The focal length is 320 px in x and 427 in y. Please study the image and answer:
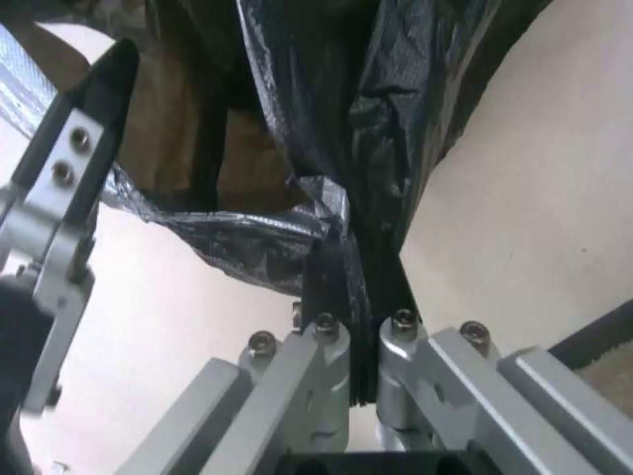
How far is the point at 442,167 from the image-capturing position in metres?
0.348

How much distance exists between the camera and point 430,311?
464 mm

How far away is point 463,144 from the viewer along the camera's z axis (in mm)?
333

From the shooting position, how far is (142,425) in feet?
2.230

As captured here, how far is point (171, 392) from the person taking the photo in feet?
1.967

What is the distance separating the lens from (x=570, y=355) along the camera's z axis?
1.562 ft

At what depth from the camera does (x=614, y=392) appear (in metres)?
0.460
